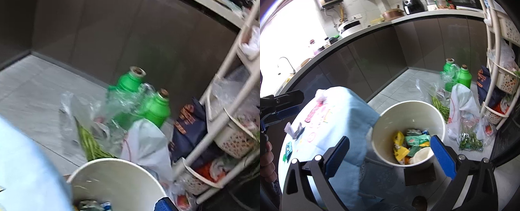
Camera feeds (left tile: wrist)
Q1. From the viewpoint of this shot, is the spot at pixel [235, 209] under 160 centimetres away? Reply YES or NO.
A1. YES

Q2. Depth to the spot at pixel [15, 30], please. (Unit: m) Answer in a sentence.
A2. The spot at pixel [15, 30] has a depth from the camera of 1.108 metres.

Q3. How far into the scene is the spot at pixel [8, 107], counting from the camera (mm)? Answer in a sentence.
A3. The spot at pixel [8, 107] appears at a camera distance of 974 millimetres.

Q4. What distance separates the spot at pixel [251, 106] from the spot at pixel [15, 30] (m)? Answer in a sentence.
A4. The distance separating the spot at pixel [251, 106] and the spot at pixel [15, 30] is roughly 1.274 metres.

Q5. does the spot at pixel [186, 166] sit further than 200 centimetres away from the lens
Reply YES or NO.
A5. NO

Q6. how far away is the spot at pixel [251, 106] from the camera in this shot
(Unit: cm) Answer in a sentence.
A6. From where the picture was taken, the spot at pixel [251, 106] is about 76.4 centimetres away.

